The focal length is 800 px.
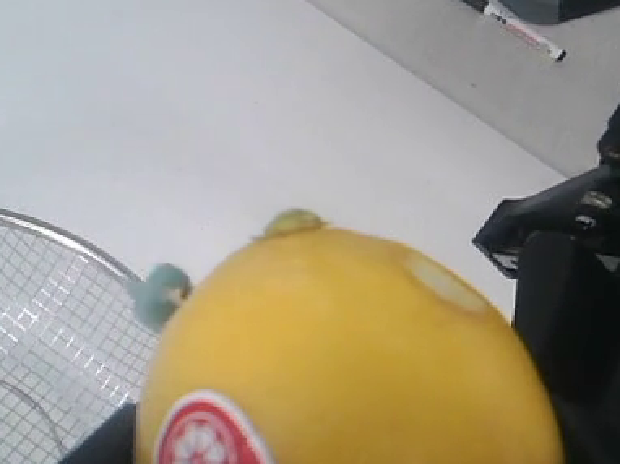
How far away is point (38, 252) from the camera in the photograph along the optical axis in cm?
35.6

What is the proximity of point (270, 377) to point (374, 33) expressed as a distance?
2.285ft

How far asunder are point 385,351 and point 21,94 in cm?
45.2

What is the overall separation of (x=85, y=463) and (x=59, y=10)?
20.08 inches

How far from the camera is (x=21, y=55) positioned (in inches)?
20.02

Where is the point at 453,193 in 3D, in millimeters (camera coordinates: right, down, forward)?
(112, -30, 620)

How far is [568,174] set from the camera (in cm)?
73.0

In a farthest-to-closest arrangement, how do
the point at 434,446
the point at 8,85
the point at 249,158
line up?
the point at 249,158, the point at 8,85, the point at 434,446

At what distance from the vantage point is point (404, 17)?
796 millimetres

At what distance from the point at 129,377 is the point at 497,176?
403 millimetres

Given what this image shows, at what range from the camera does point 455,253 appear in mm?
572

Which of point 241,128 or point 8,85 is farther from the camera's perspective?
point 241,128

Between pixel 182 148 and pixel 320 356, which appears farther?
pixel 182 148

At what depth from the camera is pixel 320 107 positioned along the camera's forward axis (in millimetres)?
617

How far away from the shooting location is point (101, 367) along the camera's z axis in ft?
1.192

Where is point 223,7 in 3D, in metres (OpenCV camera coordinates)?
(-0.069, -0.179, 0.646)

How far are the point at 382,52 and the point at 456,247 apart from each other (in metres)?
0.220

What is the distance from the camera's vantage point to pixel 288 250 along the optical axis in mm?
94

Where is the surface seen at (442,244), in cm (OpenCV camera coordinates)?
(9.6, 0.9, 57.5)

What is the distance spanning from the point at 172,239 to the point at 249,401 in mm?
391

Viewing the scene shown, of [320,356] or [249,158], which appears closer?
[320,356]

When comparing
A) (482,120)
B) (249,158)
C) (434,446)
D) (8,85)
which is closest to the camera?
(434,446)

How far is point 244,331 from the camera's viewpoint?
0.086 m
